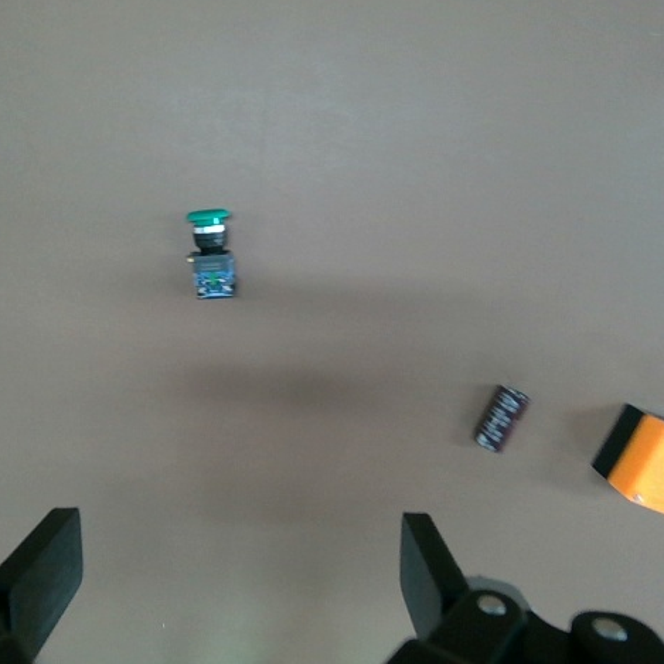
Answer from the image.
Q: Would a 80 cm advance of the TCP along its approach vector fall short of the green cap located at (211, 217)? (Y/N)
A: N
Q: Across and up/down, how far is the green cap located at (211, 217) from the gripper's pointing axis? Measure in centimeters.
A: left by 4.8 cm; up by 11.8 cm
